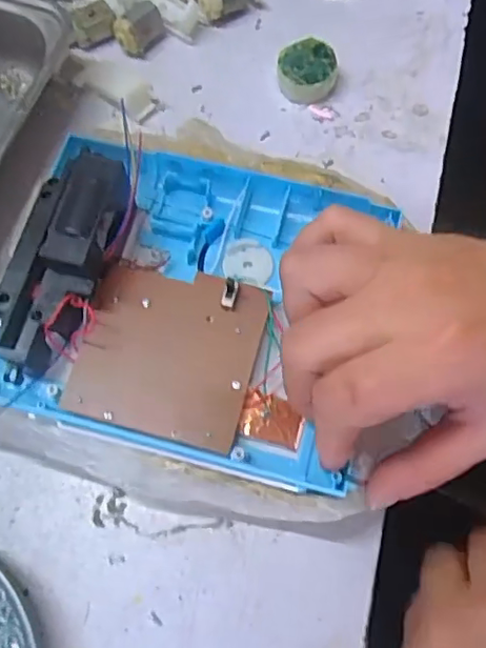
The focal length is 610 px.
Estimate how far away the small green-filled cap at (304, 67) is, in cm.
34.1
